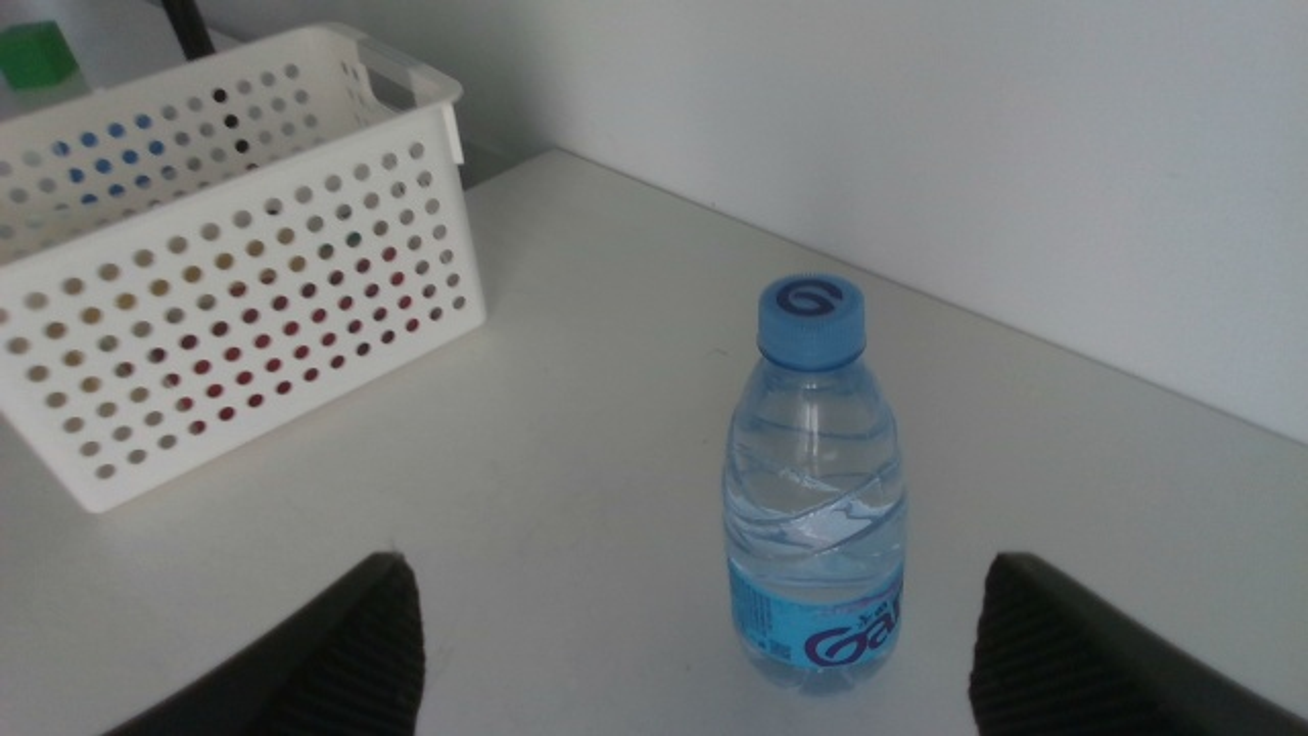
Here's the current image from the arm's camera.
required jaw opening for the bottle near column 814, row 501:
0.058 metres
required jaw opening for the blue cap near column 810, row 303:
0.031 metres
